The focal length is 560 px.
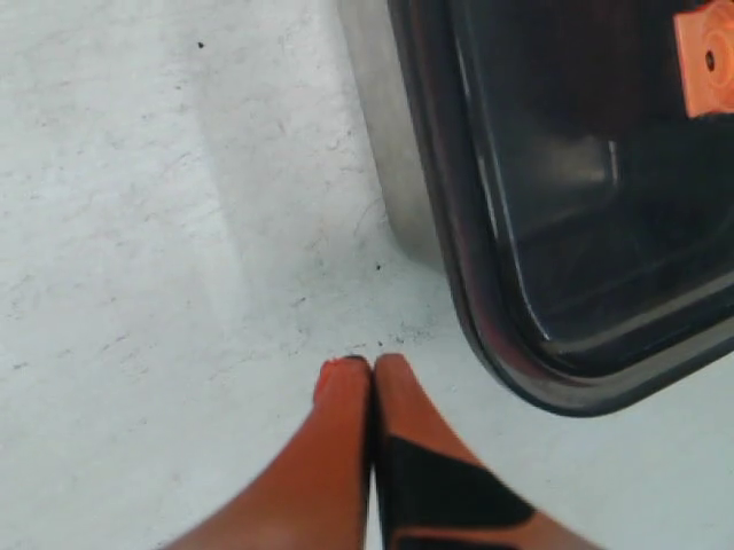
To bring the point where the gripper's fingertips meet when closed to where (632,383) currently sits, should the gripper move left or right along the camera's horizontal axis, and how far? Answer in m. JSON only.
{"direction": "right", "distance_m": 0.068}

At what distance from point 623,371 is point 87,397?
148 mm

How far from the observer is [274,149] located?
0.177 meters

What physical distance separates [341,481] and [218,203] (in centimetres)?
11.7

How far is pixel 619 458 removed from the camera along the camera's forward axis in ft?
0.840

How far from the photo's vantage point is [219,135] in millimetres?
170

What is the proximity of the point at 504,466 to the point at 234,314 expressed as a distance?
0.426ft

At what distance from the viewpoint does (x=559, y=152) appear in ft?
0.695

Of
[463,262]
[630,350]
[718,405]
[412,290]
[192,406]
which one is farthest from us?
[718,405]

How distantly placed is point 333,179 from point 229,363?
68 mm

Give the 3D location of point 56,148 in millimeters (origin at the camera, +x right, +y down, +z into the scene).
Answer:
(-83, -27, 153)

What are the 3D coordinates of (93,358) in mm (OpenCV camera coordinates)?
(-78, 31, 164)

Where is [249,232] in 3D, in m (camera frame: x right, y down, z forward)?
(-0.036, -0.005, 0.177)

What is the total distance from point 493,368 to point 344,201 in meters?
0.080

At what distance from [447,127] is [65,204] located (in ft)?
0.349

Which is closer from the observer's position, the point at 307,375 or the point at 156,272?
the point at 156,272

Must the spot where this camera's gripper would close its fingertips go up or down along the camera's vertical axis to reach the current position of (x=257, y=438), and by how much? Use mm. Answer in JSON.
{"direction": "down", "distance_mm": 31}

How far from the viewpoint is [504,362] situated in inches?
5.25

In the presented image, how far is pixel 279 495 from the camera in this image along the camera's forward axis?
69 millimetres

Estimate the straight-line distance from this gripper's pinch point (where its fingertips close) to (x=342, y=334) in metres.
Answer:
0.076

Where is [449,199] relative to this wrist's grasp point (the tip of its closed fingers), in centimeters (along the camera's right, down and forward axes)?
(1.7, -4.3, 0.4)

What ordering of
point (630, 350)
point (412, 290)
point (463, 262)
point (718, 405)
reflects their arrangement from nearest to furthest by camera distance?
1. point (463, 262)
2. point (630, 350)
3. point (412, 290)
4. point (718, 405)

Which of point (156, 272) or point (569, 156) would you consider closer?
point (156, 272)

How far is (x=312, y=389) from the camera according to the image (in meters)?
0.193

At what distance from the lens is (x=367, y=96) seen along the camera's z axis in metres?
0.187

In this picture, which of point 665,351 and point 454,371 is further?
point 454,371

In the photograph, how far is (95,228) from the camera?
160mm
